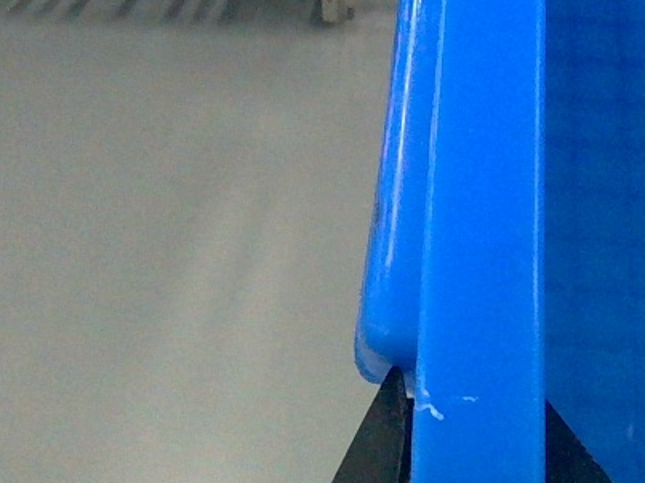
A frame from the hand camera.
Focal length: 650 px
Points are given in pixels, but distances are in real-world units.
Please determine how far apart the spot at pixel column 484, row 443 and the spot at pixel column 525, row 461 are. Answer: 0.005 m.
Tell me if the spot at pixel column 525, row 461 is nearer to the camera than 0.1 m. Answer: Yes.
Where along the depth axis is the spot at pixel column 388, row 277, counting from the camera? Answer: 0.084 m.
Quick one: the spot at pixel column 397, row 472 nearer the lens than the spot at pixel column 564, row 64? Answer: Yes.
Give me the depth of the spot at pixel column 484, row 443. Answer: 0.069 m.
